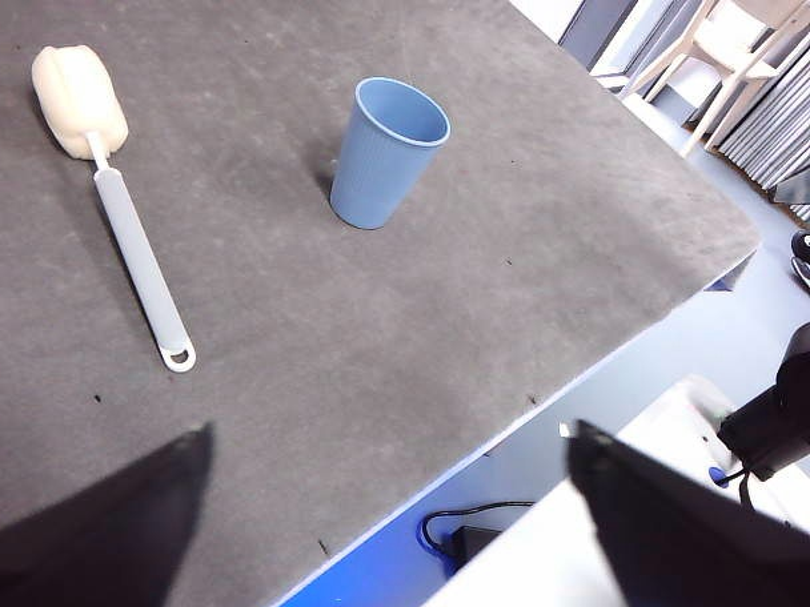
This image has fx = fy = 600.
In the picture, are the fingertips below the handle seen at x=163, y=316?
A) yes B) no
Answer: A
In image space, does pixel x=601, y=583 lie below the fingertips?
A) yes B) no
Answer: A
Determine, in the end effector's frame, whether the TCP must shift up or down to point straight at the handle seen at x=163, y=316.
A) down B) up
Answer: A
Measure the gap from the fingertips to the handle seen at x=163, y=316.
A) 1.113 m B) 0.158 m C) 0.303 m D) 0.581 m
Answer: C
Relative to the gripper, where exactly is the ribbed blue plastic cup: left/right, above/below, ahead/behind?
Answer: 0.010 m to the left; 0.012 m up; 0.382 m forward
